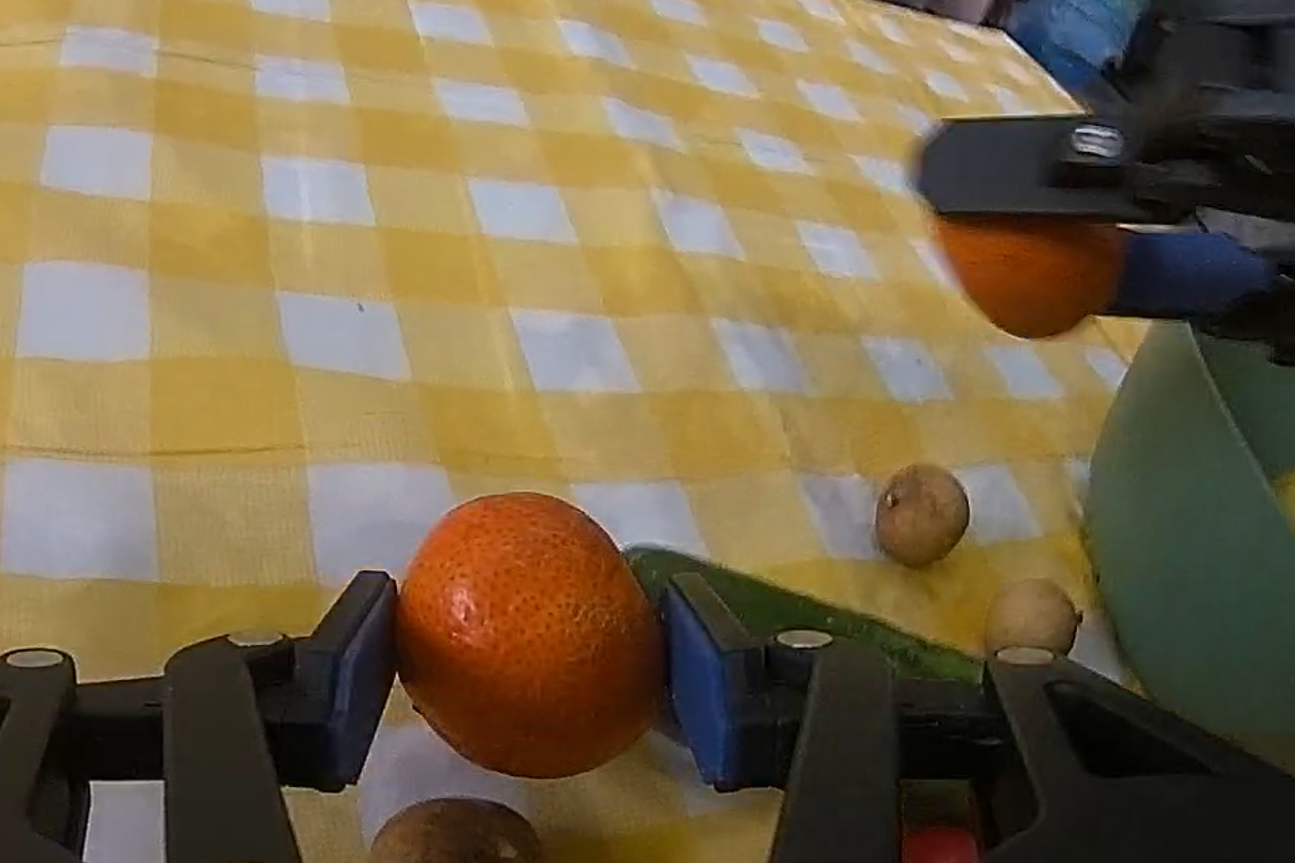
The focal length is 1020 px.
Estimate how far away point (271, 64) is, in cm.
30.7
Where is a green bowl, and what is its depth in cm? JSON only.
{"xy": [1214, 592], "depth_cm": 21.3}
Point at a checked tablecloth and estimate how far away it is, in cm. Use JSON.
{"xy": [130, 212], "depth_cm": 24.0}
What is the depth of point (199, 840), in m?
0.066
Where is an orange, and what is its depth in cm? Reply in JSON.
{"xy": [1024, 277], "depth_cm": 16.3}
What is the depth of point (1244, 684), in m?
0.206
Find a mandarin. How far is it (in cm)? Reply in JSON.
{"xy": [530, 636], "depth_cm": 12.5}
